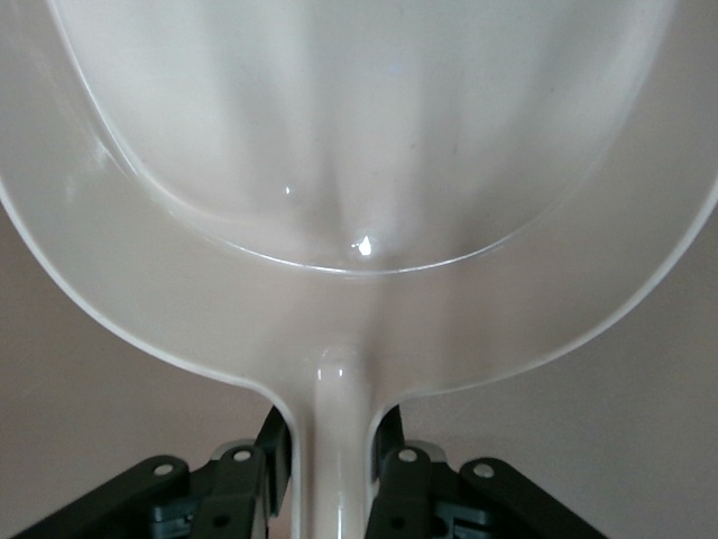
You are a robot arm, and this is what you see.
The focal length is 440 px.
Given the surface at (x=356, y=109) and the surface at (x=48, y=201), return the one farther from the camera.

The surface at (x=356, y=109).

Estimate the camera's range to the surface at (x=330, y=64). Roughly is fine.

7 inches.

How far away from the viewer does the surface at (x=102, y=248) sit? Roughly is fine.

6 inches.

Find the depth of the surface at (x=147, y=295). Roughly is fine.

6 inches.

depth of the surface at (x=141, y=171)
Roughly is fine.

7 inches.

